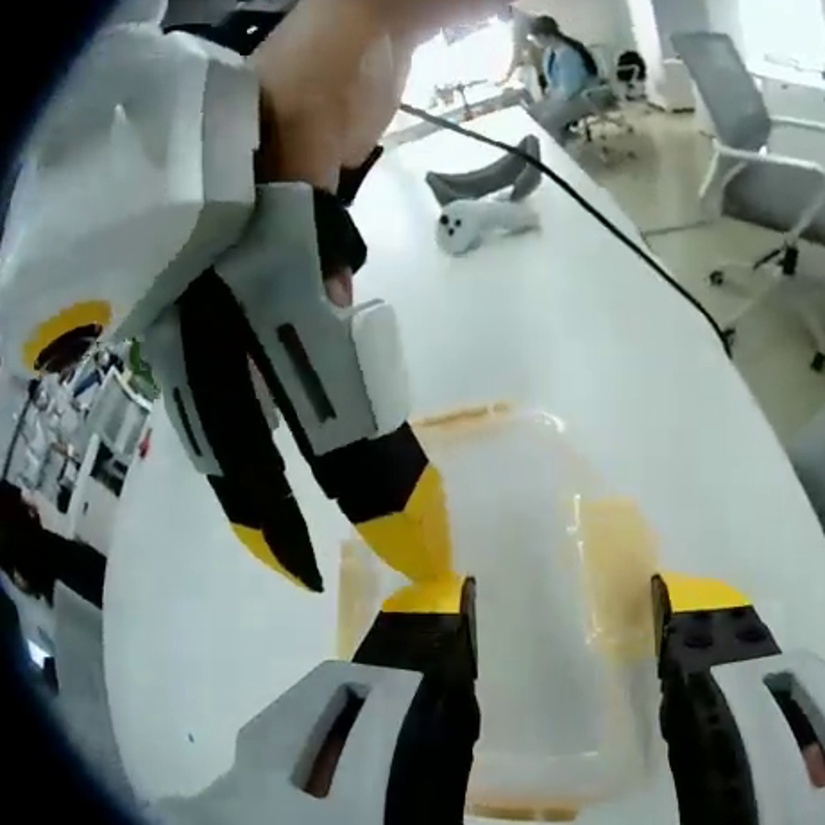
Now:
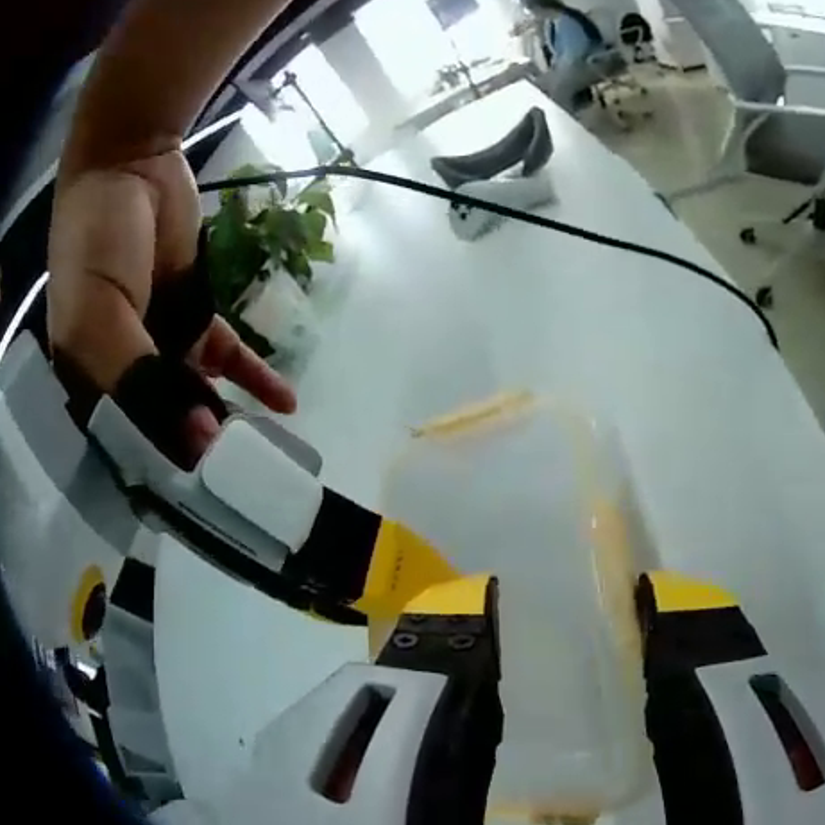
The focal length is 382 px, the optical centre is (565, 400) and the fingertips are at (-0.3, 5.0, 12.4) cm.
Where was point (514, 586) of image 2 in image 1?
[491, 587]
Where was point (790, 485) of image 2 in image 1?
[752, 500]
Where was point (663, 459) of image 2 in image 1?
[634, 472]
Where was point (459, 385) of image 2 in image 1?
[437, 392]
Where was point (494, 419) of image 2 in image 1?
[472, 426]
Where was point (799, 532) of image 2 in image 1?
[761, 543]
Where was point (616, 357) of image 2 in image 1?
[593, 376]
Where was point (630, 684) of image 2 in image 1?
[617, 686]
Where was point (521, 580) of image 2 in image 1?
[498, 582]
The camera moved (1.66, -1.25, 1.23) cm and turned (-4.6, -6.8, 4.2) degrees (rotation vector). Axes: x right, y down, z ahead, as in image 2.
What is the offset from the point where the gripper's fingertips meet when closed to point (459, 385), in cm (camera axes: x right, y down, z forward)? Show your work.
In image 1: (437, 392)
Lens distortion: small
Corrected for the turn = (437, 392) rotated by (4.6, 6.8, -4.2) degrees = (484, 369)
Parallax in x = 484 − 459 = 25 px
Pixels from centre = 484 − 565 = -81 px
Depth = (focal length × move right − pixels from centre × move ahead) / parallax = (382 × 1.66 − (-81) × 1.23) / 25 = (634.12 − (-99.63)) / 25 = 733.75 / 25 = 29.4 cm
Right of the camera ≈ -8.4 cm
Down from the camera ≈ -1.2 cm
Offset = (right, down, depth) − fingertips = (-8.4, -1.2, 29.4) − (-0.3, 5.0, 12.4) = (-8.1, -6.2, 17.0) cm
Between the fingers? no
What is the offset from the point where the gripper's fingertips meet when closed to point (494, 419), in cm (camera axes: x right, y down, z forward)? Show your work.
In image 1: (472, 426)
Lens distortion: small
Corrected for the turn = (472, 426) rotated by (4.6, 6.8, -4.2) degrees = (520, 400)
Parallax in x = 520 − 494 = 26 px
Pixels from centre = 520 − 565 = -45 px
Depth = (focal length × move right − pixels from centre × move ahead) / parallax = (382 × 1.66 − (-45) × 1.23) / 26 = (634.12 − (-55.35)) / 26 = 689.47 / 26 = 26.5 cm
Right of the camera = (x − centre x) × depth / focal length = (494 − 565) × 26.5 / 382 = -4.9 cm
Down from the camera = (y − centre y) × depth / focal length = (419 − 400) × 26.5 / 382 = 1.3 cm
Offset = (right, down, depth) − fingertips = (-4.9, 1.3, 26.5) − (-0.3, 5.0, 12.4) = (-4.6, -3.7, 14.1) cm
Between the fingers? no
